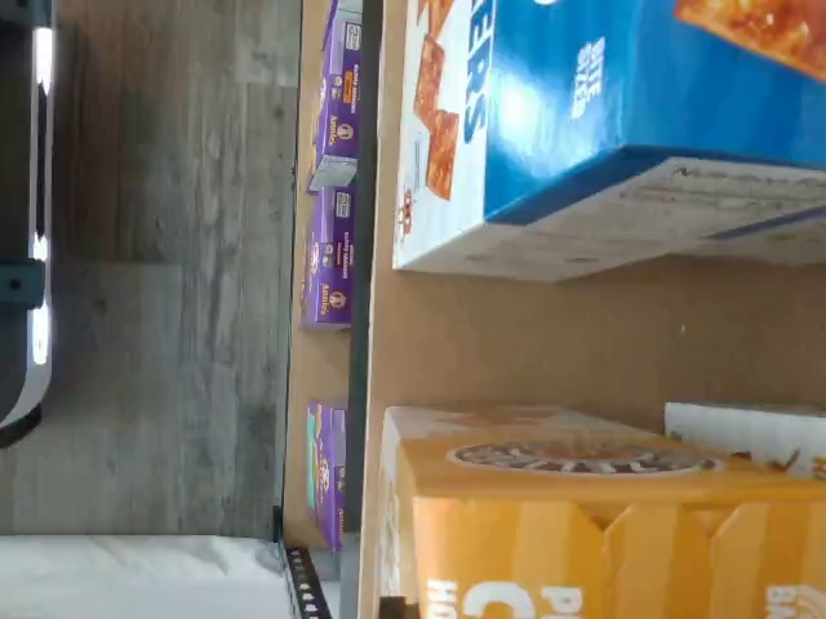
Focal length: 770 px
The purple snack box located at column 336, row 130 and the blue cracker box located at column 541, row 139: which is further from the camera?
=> The purple snack box.
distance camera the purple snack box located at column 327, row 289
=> 78.3 centimetres.
